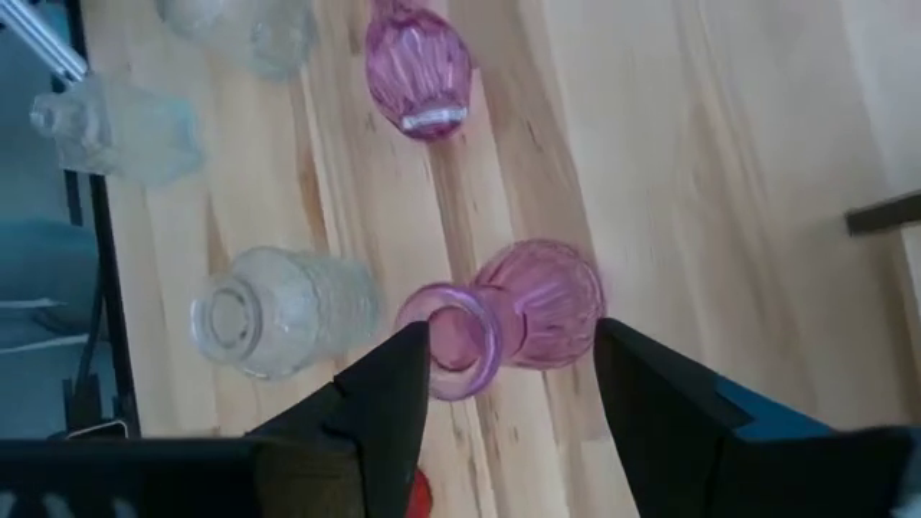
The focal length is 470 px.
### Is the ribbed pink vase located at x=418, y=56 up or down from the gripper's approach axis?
Up.

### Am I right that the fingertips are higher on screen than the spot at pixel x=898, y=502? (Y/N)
Y.

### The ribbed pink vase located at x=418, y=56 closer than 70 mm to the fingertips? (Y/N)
N.

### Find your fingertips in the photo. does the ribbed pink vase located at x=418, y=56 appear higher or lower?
Higher.

